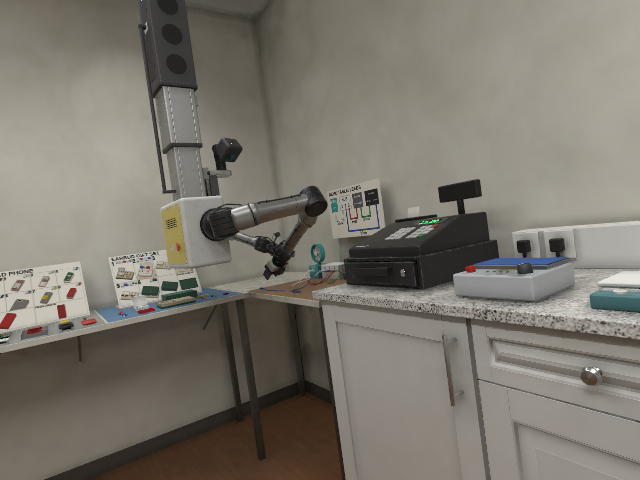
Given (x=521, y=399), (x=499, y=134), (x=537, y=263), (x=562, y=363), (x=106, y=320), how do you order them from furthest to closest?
(x=106, y=320) > (x=499, y=134) > (x=537, y=263) > (x=521, y=399) > (x=562, y=363)

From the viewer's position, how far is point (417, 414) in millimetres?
1111

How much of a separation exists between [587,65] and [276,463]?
2.059 meters

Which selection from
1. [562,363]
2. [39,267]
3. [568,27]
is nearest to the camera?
[562,363]

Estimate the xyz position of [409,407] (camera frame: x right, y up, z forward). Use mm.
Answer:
(253, -473, 1133)

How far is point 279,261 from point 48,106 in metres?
1.450

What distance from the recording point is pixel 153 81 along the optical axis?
164.1 cm

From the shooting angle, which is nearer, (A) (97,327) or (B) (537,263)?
(B) (537,263)

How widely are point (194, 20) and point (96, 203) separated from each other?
130.1 centimetres

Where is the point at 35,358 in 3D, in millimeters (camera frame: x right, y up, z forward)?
(-1402, -584, 1976)

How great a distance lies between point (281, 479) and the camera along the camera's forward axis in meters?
1.841

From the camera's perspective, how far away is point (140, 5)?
64.77 inches

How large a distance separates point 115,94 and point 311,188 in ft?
4.566

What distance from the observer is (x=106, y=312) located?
1.960 meters

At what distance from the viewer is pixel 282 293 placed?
5.896 feet

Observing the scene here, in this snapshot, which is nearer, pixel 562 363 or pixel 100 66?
pixel 562 363

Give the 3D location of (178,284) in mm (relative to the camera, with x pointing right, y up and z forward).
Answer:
(-776, -244, 2200)

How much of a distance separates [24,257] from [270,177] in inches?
57.31

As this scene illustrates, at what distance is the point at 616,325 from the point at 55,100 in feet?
8.181

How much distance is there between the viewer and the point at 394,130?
1833 millimetres

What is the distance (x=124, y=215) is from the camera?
7.327ft

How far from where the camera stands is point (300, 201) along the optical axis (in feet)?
5.273

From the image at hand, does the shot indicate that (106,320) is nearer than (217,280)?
Yes
